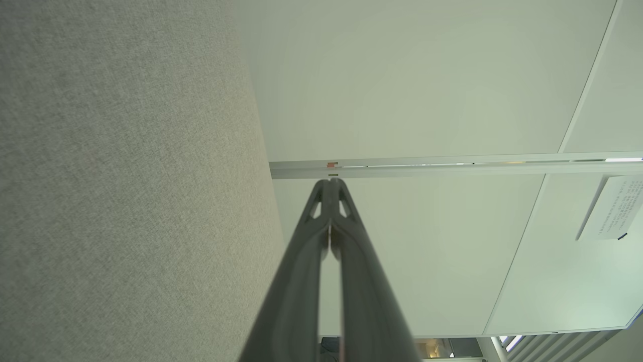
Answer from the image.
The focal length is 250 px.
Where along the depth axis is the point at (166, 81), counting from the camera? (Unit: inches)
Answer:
Depth: 7.9 inches.
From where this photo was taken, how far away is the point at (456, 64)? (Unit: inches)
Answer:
Approximately 25.2 inches.
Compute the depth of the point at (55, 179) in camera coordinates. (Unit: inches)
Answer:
4.9 inches or so.
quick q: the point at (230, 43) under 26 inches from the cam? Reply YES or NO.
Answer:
YES
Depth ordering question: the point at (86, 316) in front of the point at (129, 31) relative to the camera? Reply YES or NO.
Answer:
YES
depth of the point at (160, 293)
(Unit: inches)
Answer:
Around 7.6 inches.
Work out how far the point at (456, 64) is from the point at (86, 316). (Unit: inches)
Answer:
My estimate is 31.7 inches.
